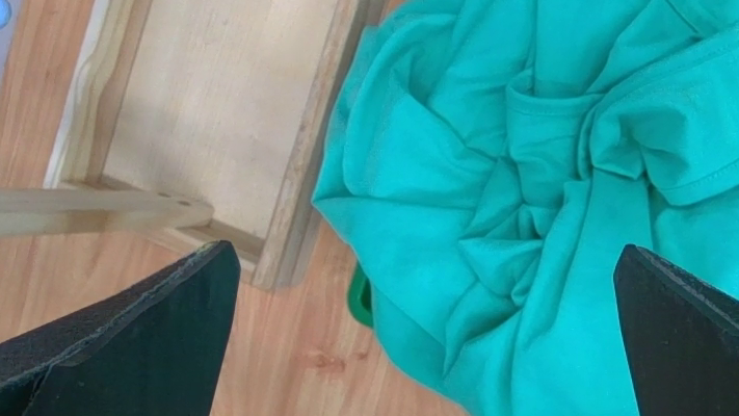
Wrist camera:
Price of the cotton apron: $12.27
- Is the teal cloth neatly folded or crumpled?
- The teal cloth is crumpled.
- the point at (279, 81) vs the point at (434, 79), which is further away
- the point at (279, 81)
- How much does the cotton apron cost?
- $12.27
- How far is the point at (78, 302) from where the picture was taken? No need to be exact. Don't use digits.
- sixty-six centimetres
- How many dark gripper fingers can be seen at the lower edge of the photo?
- There are two dark gripper fingers.
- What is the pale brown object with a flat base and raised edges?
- A wooden tray or box
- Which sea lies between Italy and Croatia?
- The Adriatic Sea lies between Italy and Croatia.
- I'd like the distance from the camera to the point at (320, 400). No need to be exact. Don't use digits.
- fifty-six centimetres
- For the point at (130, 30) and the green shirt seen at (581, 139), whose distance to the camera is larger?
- the point at (130, 30)
